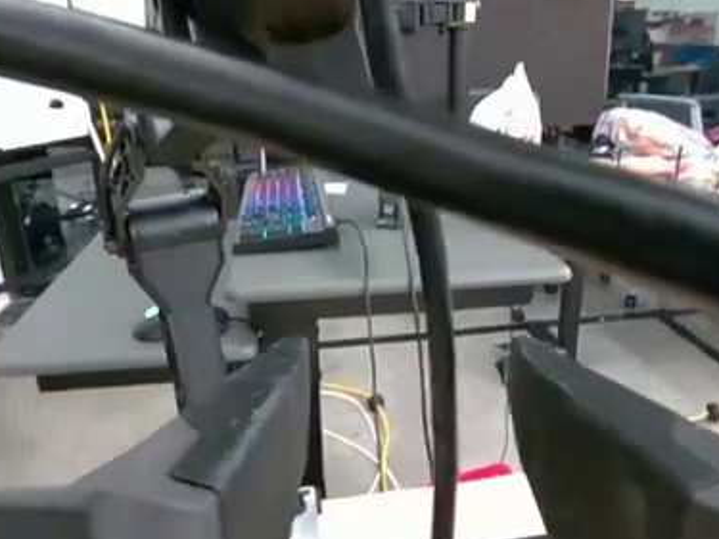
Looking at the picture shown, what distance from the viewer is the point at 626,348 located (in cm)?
266.0

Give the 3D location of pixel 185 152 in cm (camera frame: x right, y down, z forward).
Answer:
(-11.2, -7.5, 39.5)

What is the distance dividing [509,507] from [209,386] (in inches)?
15.50

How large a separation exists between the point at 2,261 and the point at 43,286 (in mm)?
236

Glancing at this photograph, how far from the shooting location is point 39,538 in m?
0.035

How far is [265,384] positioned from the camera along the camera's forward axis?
0.084 m

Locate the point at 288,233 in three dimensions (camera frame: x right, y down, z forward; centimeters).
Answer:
(-10.4, -5.4, 90.7)

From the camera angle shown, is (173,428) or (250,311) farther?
(250,311)

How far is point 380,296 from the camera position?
2.608 ft

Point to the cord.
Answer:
(434, 330)

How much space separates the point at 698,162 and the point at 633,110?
339 millimetres

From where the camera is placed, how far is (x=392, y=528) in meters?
0.681

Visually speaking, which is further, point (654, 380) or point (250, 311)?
point (654, 380)

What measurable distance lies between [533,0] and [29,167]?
8.304 feet

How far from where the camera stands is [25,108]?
102.35 inches

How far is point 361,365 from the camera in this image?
2.540m

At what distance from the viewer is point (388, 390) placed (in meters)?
2.393

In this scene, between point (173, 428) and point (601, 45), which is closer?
point (173, 428)
